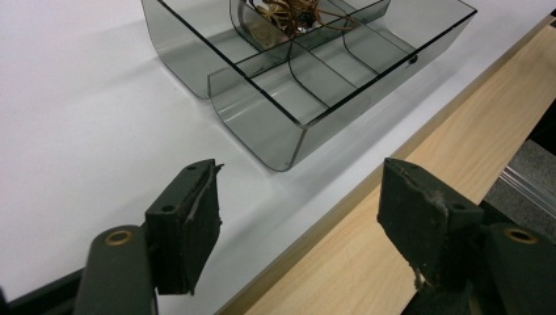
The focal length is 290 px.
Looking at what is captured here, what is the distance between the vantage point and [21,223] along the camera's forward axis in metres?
0.113

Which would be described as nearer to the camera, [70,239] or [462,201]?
[462,201]

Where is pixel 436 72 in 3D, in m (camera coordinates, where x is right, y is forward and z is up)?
(0.125, 0.225, 0.068)

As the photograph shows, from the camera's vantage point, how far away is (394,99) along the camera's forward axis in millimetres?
198

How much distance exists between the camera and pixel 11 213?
0.114m

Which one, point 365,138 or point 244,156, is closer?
point 244,156

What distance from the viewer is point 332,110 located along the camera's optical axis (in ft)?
0.378

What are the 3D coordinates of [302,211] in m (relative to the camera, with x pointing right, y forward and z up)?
(0.012, 0.137, -0.026)

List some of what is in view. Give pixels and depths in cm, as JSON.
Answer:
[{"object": "box", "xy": [262, 124], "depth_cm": 12.6}]

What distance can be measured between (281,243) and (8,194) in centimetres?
11.6

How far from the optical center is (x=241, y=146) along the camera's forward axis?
0.152m

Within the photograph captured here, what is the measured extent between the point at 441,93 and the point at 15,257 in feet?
0.843

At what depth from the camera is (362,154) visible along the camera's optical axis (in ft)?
0.540

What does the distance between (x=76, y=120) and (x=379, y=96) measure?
0.163 m

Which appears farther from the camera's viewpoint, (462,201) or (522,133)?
(522,133)

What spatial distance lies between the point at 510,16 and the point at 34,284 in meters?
0.453

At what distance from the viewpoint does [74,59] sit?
16.7 centimetres

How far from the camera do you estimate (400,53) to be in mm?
184
